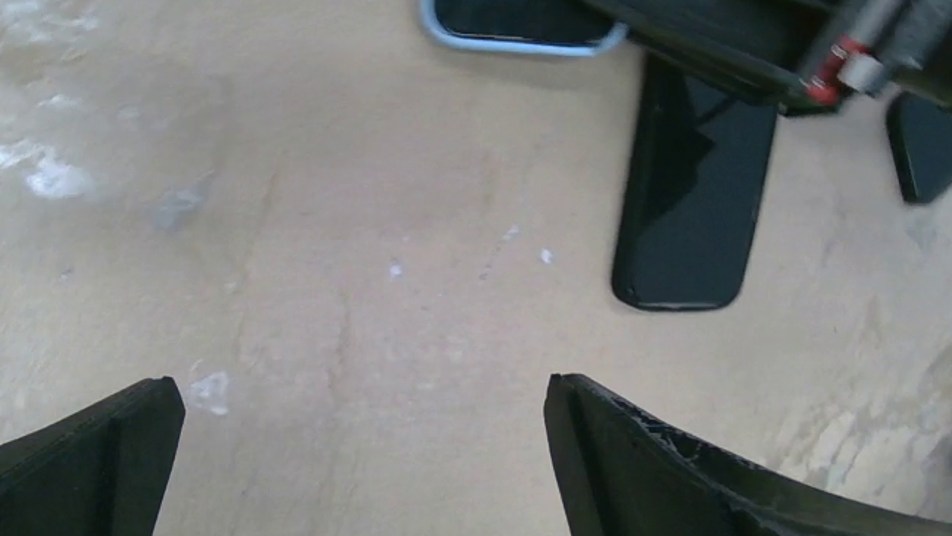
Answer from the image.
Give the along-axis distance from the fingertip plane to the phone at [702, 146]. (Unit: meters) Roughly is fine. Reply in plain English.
Projected onto the approach axis, the distance from the fingertips to the phone at [702, 146] comes to 0.16 meters.

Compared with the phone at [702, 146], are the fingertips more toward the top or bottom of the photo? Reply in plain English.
The fingertips are nearer the bottom of the photo than the phone at [702, 146].

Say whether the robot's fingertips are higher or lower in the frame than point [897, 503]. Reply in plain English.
The robot's fingertips are higher in the frame.

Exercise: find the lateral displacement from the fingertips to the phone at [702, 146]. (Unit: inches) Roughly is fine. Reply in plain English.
The arm's lateral step to align the jaws with the phone at [702, 146] is 6 inches to the right.

